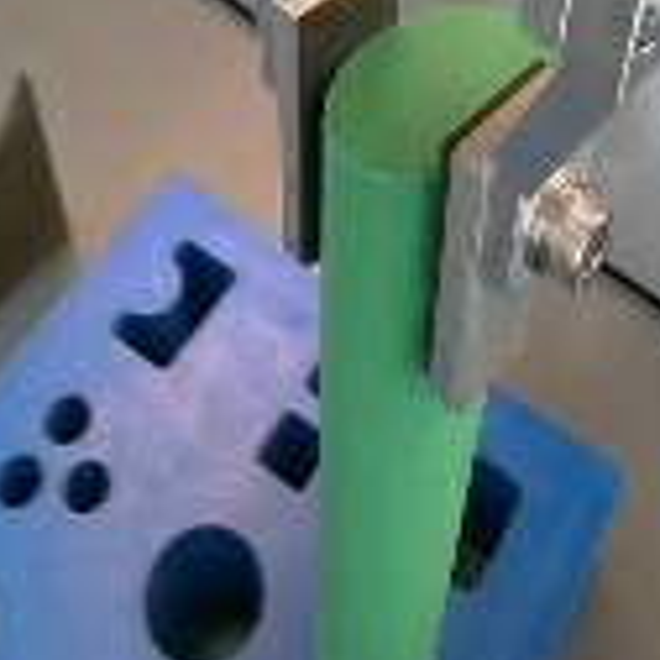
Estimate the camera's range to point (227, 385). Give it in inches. About 13.2 inches.
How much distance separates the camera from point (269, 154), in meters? About 0.479 meters.
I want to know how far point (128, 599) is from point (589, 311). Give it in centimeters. About 25.6 centimeters.
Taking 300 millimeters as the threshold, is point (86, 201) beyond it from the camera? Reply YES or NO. YES.
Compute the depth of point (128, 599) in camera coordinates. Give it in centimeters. About 28.6 centimeters.
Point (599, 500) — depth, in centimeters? About 30.7 centimeters.
